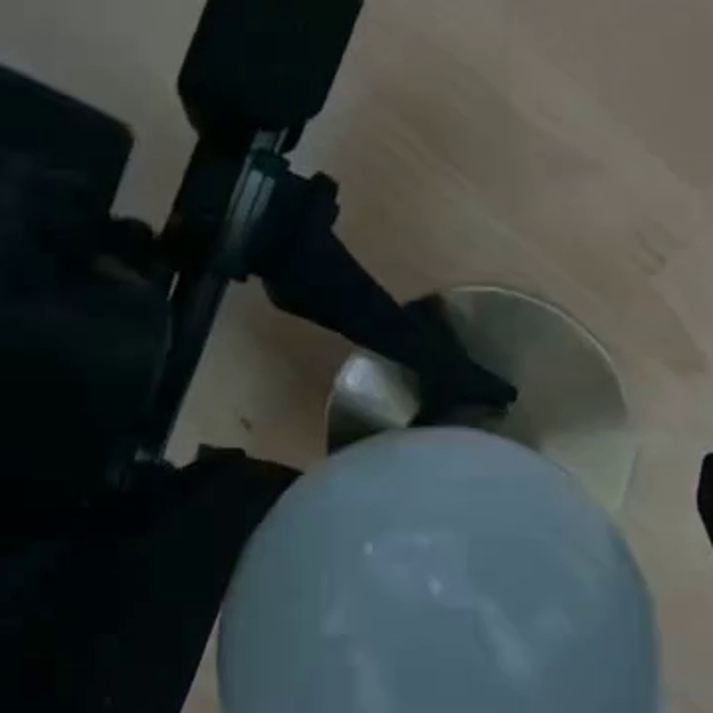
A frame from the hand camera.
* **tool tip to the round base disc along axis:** 4.3 inches
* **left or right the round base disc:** right
